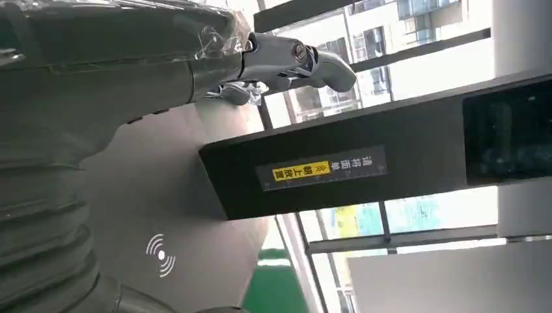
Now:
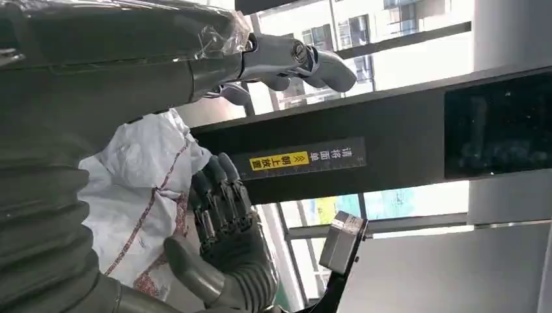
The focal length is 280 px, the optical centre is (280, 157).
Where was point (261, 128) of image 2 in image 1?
[279, 140]
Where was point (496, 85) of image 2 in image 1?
[516, 90]
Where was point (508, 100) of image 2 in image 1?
[529, 104]
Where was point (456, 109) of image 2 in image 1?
[476, 116]
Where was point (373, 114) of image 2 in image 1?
[392, 123]
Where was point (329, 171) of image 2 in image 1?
[350, 180]
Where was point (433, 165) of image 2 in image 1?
[455, 172]
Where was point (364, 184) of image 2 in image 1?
[386, 192]
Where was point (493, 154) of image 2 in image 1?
[517, 159]
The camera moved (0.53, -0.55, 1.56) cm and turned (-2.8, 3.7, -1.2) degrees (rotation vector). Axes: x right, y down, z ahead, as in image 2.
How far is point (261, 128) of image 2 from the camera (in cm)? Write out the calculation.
Same point in image 1: (279, 140)
Lens distortion: small
Without the rotation = (279, 140) rotated by (2.8, -3.7, 1.2) degrees = (261, 126)
Parallax in y = 126 − 128 = -2 px, too small to triangulate
Estimated depth ≈ 43.0 cm
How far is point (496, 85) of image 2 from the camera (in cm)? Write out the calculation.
Same point in image 1: (516, 90)
Lens distortion: small
Without the rotation = (516, 90) rotated by (2.8, -3.7, 1.2) degrees = (491, 84)
Parallax in x = 491 − 496 = -5 px, too small to triangulate
Estimated depth ≈ 34.3 cm
